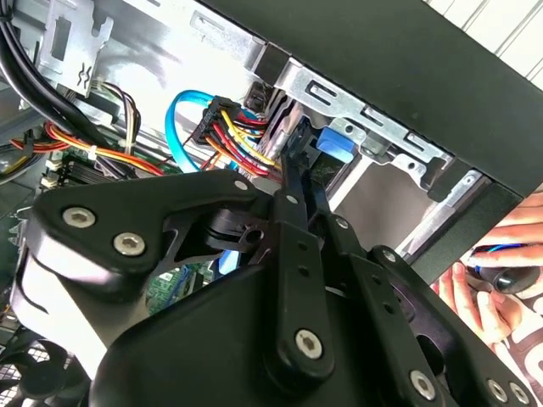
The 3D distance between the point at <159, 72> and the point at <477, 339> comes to 11.2 inches.
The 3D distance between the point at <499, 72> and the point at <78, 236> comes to 5.6 inches.
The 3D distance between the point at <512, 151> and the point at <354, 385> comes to 4.8 inches.
